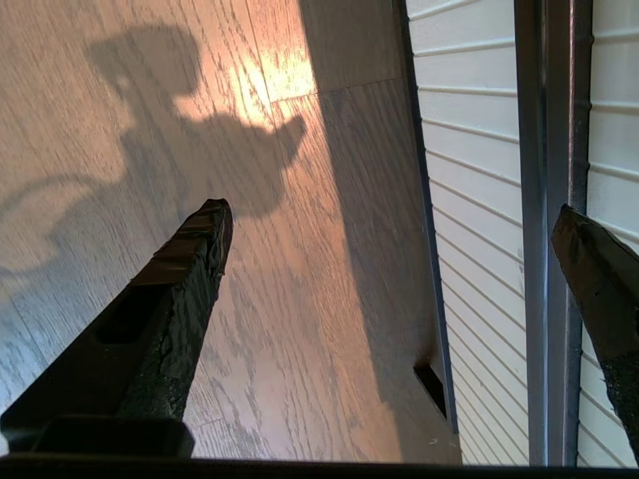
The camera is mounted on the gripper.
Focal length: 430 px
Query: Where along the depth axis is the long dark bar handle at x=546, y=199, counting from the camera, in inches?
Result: 6.3 in
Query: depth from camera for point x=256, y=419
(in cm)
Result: 49.2 cm
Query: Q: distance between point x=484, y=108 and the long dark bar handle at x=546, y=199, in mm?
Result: 64 mm
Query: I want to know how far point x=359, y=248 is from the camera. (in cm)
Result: 44.5 cm
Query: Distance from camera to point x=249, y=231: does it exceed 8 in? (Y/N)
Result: Y
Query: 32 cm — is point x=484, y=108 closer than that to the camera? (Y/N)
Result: Y
